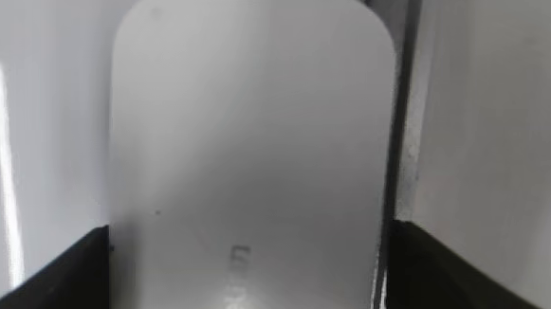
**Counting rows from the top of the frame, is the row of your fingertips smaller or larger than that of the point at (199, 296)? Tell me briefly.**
The row number is smaller for the fingertips.

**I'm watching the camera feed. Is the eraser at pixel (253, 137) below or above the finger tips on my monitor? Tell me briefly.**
In the photo, the eraser at pixel (253, 137) is above the finger tips.

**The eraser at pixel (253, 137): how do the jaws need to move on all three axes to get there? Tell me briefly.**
Go 0.1 cm to the right, 3.5 cm up and 0.4 cm back.

